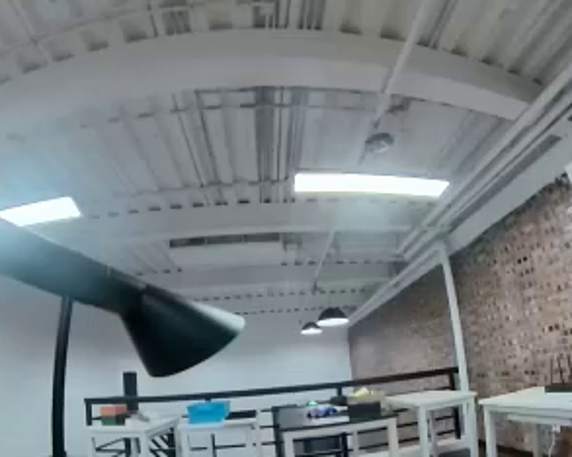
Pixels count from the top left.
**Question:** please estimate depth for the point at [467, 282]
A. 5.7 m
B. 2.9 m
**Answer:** B

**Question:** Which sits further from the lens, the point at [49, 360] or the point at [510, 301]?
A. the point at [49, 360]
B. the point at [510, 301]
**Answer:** A

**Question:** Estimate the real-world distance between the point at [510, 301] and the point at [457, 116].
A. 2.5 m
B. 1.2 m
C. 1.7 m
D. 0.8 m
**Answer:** C

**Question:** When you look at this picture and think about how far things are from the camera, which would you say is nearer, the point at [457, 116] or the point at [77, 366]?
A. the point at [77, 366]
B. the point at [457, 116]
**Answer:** B

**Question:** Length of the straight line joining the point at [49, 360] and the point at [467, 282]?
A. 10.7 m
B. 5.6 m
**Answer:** B

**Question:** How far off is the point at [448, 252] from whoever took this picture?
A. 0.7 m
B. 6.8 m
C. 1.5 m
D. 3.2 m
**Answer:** D

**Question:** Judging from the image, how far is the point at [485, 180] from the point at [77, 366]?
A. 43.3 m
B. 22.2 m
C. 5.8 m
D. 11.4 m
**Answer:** C

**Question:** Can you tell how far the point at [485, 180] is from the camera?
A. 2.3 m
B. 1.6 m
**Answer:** A

